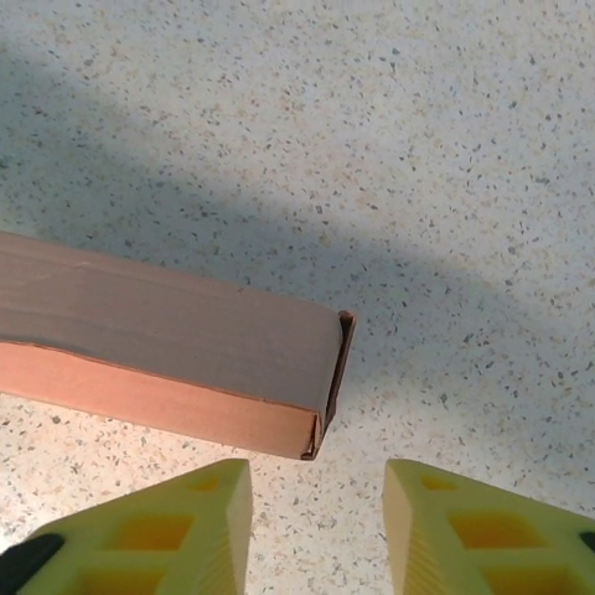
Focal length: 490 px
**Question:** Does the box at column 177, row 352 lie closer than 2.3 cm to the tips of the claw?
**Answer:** Nope.

